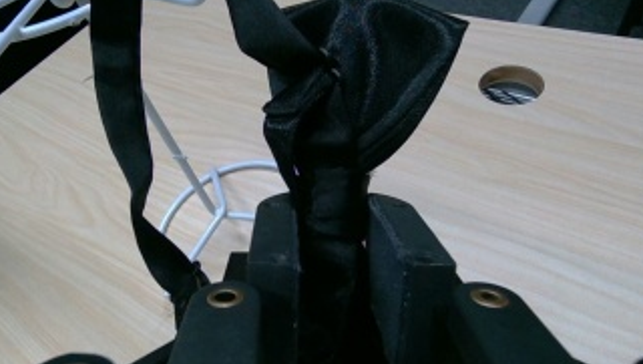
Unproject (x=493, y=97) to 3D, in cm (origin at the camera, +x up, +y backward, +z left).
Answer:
(7.0, -37.5, -14.2)

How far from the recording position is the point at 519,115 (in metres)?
0.35

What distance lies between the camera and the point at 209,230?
0.31 m

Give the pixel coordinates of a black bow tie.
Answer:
(350,83)

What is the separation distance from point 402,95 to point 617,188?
10.79 inches

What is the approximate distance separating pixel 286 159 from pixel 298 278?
0.03 m

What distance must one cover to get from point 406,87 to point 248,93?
1.192 feet

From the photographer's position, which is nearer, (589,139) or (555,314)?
(555,314)

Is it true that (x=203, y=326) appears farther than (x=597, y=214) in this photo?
No

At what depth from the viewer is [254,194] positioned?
1.162ft

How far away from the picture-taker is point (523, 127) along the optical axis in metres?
0.35

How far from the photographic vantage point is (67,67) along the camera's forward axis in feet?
1.77

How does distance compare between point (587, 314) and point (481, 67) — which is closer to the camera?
point (587, 314)

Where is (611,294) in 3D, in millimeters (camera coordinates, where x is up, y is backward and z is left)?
(-65, -258, -166)

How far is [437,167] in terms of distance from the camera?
33.7cm

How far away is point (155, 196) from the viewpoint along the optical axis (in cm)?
37.4

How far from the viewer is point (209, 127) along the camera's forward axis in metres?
0.42

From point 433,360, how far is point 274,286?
3.1 cm
